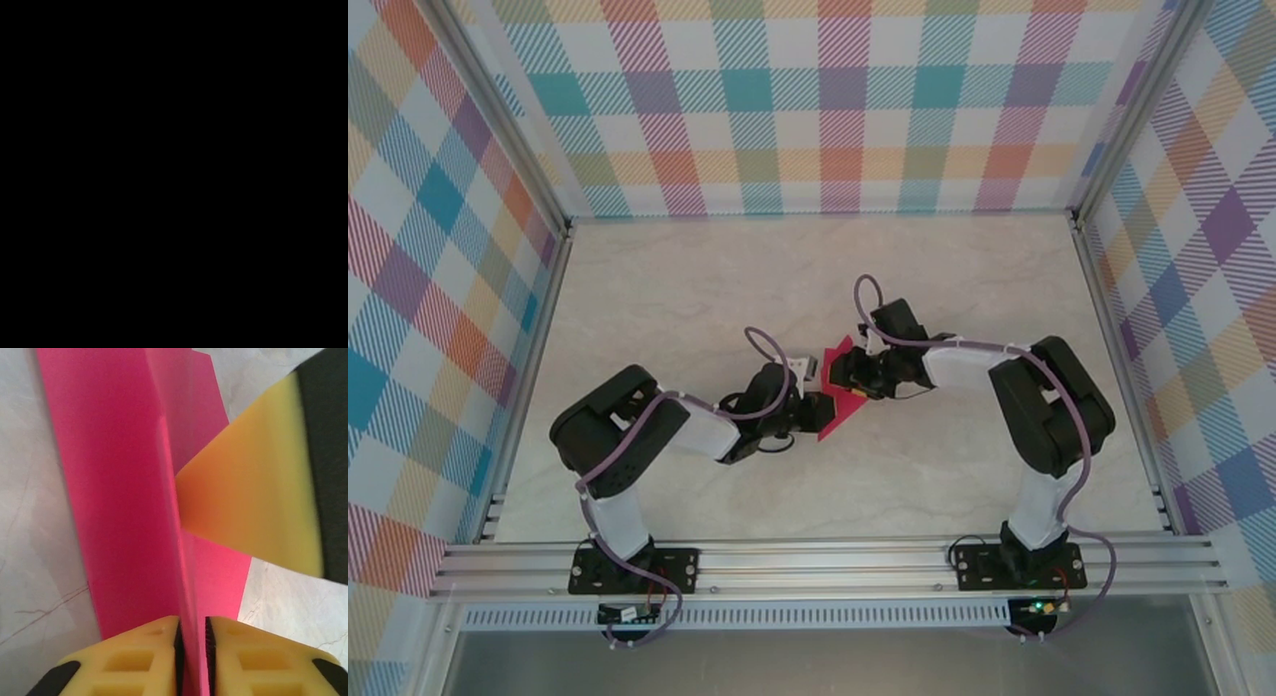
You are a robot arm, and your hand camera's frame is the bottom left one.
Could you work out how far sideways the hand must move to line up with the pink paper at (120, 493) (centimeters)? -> left 2.5
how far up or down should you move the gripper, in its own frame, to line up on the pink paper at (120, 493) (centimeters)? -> up 3.9
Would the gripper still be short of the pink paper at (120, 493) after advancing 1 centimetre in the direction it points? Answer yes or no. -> Yes.
